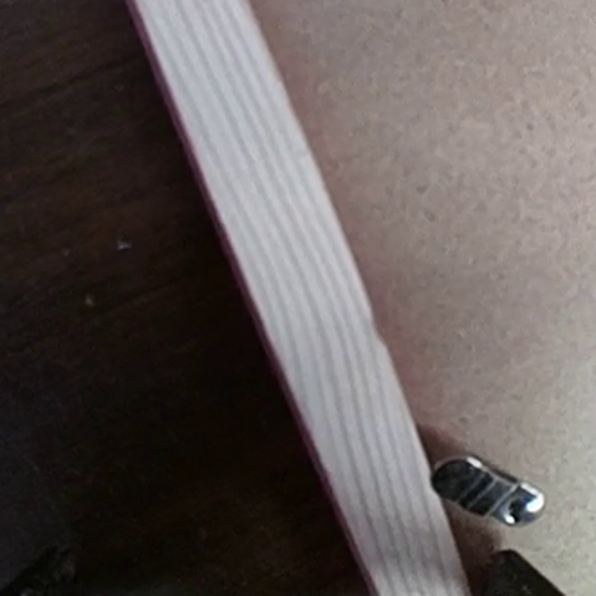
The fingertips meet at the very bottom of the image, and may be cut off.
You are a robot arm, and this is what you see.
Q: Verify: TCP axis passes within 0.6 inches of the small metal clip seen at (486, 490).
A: nope
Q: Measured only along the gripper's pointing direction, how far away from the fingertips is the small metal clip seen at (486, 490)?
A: 0.9 centimetres
